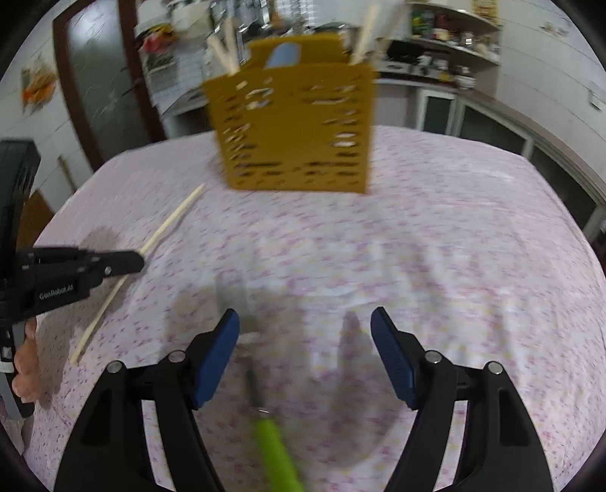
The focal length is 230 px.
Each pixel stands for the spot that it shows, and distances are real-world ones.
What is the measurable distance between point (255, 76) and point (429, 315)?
0.744 ft

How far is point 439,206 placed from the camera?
0.208 meters

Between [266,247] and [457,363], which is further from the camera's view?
[266,247]

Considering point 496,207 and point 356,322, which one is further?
point 496,207

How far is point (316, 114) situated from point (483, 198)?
21.6cm

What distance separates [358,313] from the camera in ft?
0.480

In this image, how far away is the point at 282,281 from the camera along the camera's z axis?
0.167 meters

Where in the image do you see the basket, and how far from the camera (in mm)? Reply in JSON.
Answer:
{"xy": [295, 128], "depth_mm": 187}

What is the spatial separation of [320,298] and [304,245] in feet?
0.162

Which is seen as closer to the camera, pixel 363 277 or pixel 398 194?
pixel 363 277

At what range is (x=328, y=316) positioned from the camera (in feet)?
0.481

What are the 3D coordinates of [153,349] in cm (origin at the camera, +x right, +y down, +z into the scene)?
(-11.0, 7.4, 13.3)

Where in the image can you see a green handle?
[273,450]

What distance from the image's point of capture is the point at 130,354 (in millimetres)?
129

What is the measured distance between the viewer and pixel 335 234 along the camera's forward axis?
0.633 ft

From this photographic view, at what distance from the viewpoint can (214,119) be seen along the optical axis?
0.608 ft

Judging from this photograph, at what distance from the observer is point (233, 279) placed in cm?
17.0

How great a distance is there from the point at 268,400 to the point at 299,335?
1.80 inches

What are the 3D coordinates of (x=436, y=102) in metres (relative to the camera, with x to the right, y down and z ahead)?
(0.724, -0.802, 0.942)
